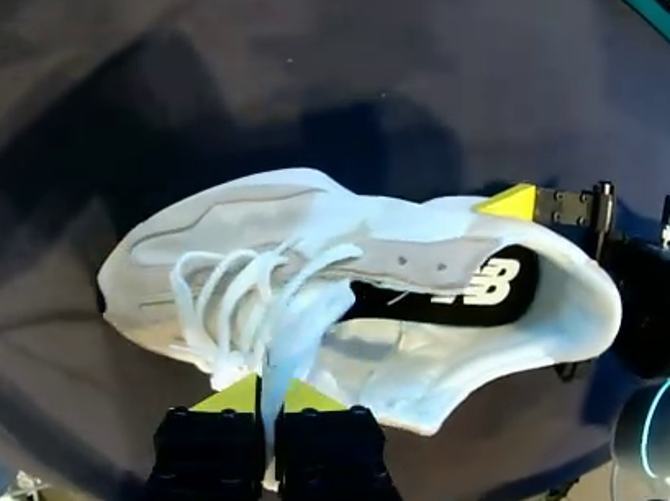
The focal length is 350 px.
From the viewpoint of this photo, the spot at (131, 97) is 18.4 cm away.
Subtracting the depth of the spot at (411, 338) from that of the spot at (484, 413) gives 9.0 cm.
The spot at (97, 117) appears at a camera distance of 18.3 cm.
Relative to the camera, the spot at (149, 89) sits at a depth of 18.4 cm.
